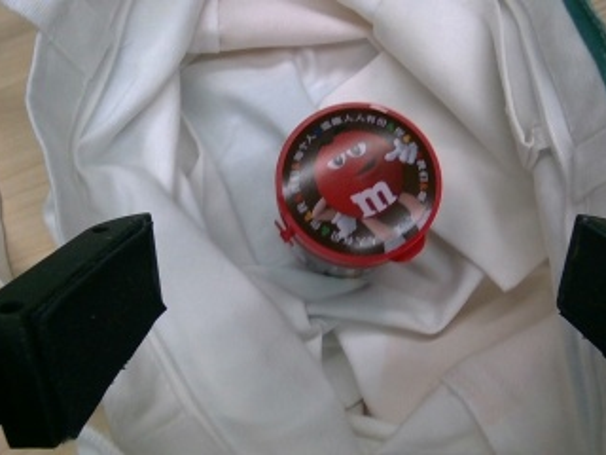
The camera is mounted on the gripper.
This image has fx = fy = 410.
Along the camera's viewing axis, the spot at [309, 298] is 18.4 cm out.
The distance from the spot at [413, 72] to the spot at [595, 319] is 17.7 cm.
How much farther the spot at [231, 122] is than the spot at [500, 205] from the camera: 3.7 cm.
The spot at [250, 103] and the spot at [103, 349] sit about 19.5 cm from each other.
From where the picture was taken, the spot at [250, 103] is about 24.4 cm away.
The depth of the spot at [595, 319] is 7.9 cm.
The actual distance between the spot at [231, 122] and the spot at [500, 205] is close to 16.1 cm.
